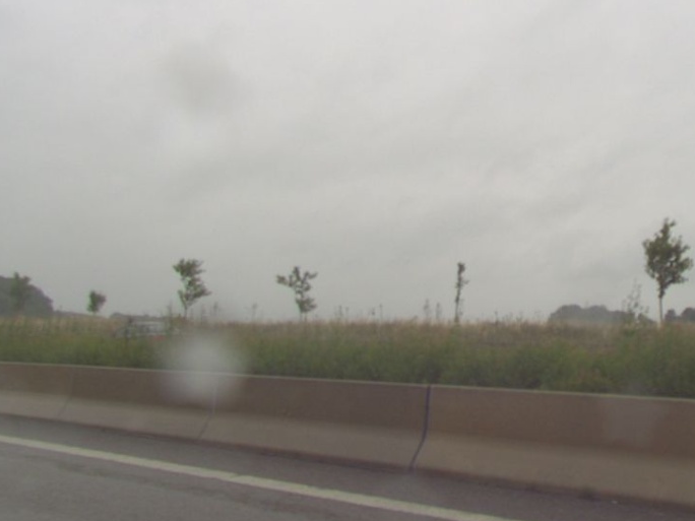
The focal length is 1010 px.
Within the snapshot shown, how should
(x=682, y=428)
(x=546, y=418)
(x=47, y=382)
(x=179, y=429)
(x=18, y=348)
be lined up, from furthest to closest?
(x=18, y=348)
(x=47, y=382)
(x=179, y=429)
(x=546, y=418)
(x=682, y=428)

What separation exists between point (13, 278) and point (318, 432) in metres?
65.4

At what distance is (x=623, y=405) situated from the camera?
7815 mm

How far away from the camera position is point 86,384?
14402 mm

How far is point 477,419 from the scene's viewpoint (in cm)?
905

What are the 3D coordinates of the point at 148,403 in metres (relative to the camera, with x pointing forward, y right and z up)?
(13.21, -2.45, -1.77)

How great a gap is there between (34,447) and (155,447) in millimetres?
1369

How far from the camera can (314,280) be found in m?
50.6

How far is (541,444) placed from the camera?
8390 millimetres

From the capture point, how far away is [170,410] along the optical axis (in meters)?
12.7

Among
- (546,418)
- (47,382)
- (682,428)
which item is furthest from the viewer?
(47,382)

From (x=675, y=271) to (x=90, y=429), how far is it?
26.0 m

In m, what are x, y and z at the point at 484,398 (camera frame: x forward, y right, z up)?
(8.94, 1.23, -1.20)

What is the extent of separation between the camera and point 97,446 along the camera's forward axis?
1239 cm

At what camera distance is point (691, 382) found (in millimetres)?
7961

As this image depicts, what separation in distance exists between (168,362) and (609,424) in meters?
7.09

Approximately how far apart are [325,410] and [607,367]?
10.4 ft

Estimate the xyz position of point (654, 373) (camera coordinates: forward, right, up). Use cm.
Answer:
(836, 263, -94)

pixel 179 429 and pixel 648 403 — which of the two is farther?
pixel 179 429

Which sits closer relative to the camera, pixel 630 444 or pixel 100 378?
pixel 630 444

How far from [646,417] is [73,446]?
729cm

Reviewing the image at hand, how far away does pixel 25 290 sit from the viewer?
2848 inches
